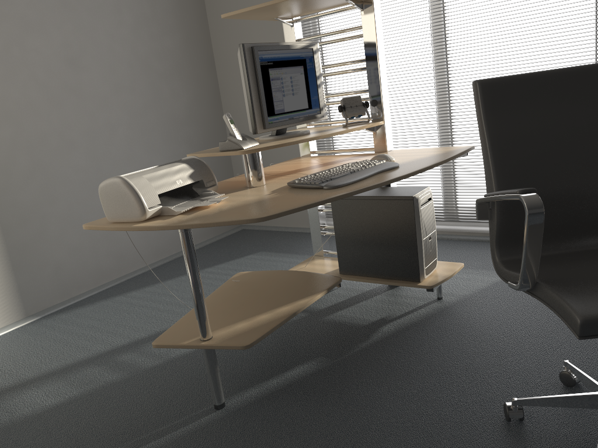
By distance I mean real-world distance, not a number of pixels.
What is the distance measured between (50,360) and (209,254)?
1.54 metres

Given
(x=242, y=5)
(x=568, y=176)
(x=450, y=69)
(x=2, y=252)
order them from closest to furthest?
(x=568, y=176)
(x=2, y=252)
(x=450, y=69)
(x=242, y=5)

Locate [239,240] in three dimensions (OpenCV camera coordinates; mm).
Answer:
(-478, 130, 4178)

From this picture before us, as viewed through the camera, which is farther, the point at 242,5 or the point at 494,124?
the point at 242,5

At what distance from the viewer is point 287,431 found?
1729 mm

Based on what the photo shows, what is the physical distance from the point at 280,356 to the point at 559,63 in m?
2.22

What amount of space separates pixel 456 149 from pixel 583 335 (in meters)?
1.41

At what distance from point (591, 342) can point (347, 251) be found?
114cm

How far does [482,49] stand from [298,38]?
1.22 m

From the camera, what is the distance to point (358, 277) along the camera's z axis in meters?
2.62

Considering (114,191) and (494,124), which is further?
(114,191)

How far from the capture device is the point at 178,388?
6.84 feet

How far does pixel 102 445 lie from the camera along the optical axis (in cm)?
179

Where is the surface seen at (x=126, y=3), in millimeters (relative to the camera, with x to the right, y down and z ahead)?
(-1171, -1500, 3514)

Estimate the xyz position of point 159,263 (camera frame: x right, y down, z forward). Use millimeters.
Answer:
(-1022, 288, 3786)

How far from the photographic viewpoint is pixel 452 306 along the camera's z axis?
247 cm

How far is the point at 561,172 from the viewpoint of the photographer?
5.02ft

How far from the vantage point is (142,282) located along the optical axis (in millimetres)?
3471

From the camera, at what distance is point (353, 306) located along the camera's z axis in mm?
2629

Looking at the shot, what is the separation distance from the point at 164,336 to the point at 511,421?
122 cm

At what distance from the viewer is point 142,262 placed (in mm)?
3694

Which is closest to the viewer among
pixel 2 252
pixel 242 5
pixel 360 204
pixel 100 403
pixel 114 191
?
pixel 114 191
